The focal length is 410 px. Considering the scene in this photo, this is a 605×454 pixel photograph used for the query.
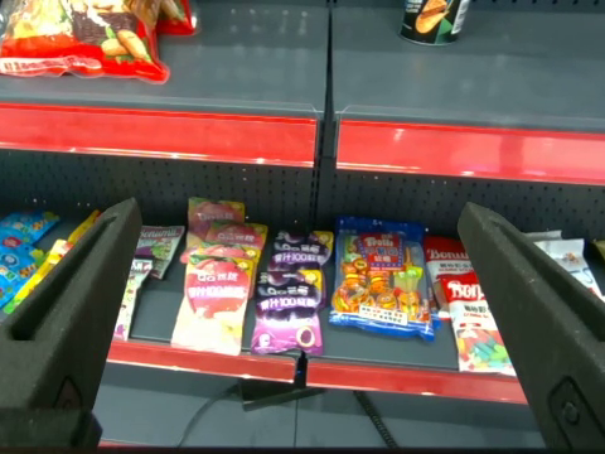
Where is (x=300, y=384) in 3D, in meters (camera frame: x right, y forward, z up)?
(-0.003, 0.635, -0.240)

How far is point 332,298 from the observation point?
0.678 m

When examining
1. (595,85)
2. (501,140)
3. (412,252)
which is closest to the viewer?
(501,140)

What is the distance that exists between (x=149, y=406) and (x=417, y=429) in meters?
0.585

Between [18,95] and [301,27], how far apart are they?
1.020 ft

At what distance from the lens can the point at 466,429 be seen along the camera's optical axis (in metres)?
0.926

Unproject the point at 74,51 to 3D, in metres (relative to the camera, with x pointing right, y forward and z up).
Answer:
(-0.213, 0.381, 0.164)

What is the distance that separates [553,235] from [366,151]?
23.86 inches

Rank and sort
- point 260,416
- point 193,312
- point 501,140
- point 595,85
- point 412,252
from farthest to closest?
point 260,416
point 412,252
point 193,312
point 595,85
point 501,140

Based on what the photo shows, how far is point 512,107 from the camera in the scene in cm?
36.3

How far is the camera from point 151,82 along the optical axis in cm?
37.8

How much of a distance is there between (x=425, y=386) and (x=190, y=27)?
58.3 centimetres

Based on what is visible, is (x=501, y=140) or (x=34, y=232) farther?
(x=34, y=232)

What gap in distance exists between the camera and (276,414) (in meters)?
0.890

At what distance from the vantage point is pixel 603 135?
1.126ft

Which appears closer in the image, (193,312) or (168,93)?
(168,93)

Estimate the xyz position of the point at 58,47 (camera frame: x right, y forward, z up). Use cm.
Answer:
(-22.9, 38.1, 16.9)

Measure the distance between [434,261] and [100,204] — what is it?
65.0 centimetres

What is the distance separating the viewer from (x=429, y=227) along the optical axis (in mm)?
819

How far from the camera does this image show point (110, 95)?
0.355 meters

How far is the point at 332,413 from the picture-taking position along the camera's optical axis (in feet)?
2.950

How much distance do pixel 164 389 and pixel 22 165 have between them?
549 millimetres

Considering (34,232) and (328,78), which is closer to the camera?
(328,78)
